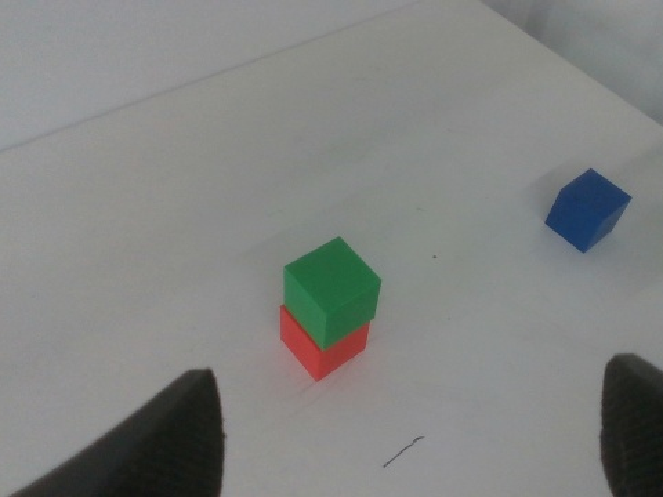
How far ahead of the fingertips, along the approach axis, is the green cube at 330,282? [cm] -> 30.0 centimetres
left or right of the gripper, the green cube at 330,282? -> Left
